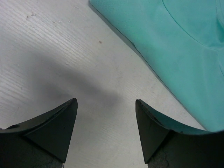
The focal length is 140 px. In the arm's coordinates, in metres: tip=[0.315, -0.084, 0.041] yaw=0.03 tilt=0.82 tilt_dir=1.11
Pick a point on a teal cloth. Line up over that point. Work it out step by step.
Teal cloth: pixel (182, 45)
Going straight down, the gripper lands at: (97, 95)
Offset right in the image ≈ 0.137 m
Offset up in the image ≈ 0.067 m
Image right, in the arm's axes = (cos(yaw), sin(yaw)) = (cos(0.03), sin(0.03)) = (1.000, 0.030)
Image up, in the arm's axes = (-sin(yaw), cos(yaw)) = (-0.030, 1.000)
Move = offset right × image right + offset up × image up = 0.137 × (1.000, 0.030) + 0.067 × (-0.030, 1.000) = (0.135, 0.071) m
Goal = tip + move = (0.315, -0.084) + (0.135, 0.071) = (0.450, -0.013) m
Length of the move = √(0.135² + 0.071²) = 0.153 m
Lined up already (within 0.02 m)? 0.153 ≥ 0.02, so no
